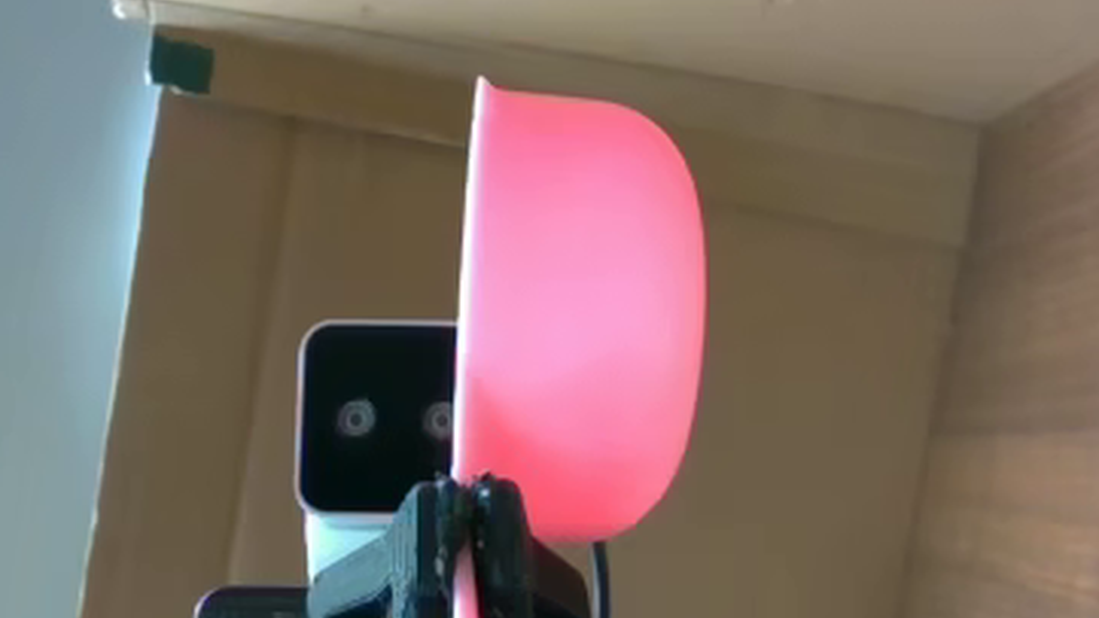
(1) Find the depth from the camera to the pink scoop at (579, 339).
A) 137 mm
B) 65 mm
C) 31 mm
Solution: A)
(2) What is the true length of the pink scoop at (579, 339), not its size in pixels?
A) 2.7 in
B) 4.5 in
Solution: A)
